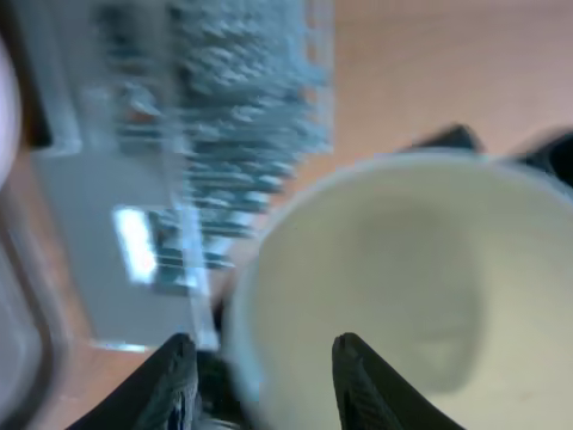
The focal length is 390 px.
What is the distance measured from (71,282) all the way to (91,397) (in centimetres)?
9.8

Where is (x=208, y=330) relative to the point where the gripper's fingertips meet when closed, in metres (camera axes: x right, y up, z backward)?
(-0.046, -0.045, -0.166)

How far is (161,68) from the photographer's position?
189 millimetres

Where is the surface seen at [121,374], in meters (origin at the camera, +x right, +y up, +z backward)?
(-0.142, -0.137, -0.322)

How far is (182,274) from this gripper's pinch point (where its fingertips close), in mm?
159

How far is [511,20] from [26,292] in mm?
790

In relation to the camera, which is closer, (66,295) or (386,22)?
(66,295)

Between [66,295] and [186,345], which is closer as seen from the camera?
[186,345]

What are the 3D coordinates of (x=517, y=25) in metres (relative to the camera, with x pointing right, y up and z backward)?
(0.386, 0.318, -0.671)

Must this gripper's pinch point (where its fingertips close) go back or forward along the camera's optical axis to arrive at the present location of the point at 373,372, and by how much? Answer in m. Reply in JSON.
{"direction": "back", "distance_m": 0.021}

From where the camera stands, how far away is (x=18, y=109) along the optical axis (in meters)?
0.21

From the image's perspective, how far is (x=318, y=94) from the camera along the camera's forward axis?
2.157ft

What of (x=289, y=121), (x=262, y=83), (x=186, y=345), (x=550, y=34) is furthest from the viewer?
(x=550, y=34)

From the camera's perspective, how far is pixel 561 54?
673 millimetres

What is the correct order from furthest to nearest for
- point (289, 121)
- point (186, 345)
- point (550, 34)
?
point (550, 34) → point (289, 121) → point (186, 345)

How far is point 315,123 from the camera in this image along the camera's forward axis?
0.65m

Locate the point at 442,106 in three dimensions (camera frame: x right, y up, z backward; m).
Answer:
(0.284, 0.198, -0.727)

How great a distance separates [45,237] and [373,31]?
66.7cm

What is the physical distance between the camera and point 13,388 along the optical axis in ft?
0.73

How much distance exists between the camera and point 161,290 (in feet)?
0.82

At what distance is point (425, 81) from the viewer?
2.363ft

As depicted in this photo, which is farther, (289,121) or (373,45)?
(373,45)

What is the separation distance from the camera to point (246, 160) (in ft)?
1.55

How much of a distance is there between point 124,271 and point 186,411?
17.9 cm

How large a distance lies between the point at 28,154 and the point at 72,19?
8.6 cm

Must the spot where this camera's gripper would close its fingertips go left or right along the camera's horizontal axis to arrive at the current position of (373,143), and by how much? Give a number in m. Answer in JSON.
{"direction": "right", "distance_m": 0.175}

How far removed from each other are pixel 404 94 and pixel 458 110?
0.10 m
